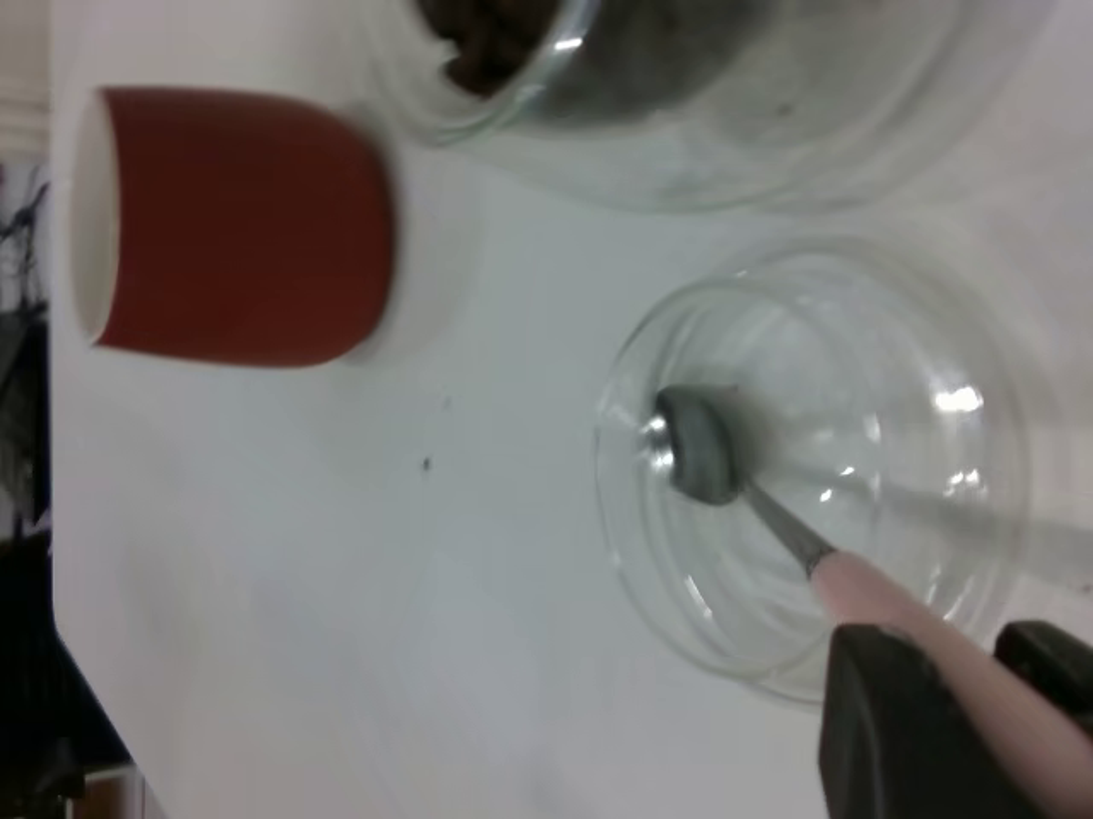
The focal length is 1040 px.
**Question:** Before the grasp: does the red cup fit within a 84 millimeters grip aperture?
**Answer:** no

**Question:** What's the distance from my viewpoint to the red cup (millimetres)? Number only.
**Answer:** 316

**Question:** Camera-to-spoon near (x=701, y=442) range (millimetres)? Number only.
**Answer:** 223

